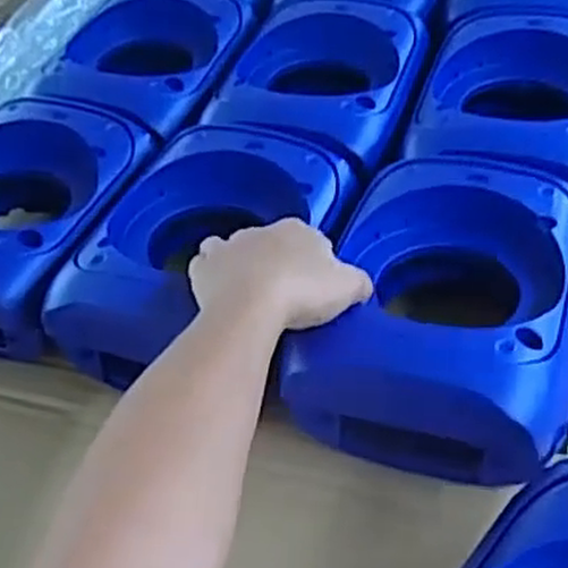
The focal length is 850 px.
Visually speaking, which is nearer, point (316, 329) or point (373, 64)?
point (316, 329)

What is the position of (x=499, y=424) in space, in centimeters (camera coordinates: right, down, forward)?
(12.3, 8.1, 48.5)

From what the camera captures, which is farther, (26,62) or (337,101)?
(26,62)

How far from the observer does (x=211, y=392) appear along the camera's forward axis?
0.380 meters

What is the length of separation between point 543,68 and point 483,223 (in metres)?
0.221

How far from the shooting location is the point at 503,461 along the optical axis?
1.626ft

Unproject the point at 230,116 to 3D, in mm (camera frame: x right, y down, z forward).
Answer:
(-44, -138, 705)

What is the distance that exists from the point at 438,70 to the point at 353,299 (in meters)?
0.323

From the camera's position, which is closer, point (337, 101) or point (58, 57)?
point (337, 101)

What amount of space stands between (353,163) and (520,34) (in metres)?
0.207

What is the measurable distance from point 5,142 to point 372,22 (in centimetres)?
33.7

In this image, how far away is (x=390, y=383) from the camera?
0.506 meters

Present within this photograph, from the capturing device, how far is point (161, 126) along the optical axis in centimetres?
72.8

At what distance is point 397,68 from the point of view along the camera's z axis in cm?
74.5

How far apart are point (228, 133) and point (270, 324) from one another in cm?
28.6

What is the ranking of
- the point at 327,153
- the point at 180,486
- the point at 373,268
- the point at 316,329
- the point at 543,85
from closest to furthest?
the point at 180,486 → the point at 316,329 → the point at 373,268 → the point at 327,153 → the point at 543,85

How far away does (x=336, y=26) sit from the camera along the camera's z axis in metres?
0.772

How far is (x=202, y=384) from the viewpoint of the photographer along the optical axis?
38.2cm

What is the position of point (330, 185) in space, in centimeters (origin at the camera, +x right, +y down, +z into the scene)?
(3.5, -7.4, 64.3)

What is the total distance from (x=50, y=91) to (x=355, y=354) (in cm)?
41.1

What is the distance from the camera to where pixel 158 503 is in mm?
329

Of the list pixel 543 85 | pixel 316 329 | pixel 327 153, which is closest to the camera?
pixel 316 329

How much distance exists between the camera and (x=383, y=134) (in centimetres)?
69.7
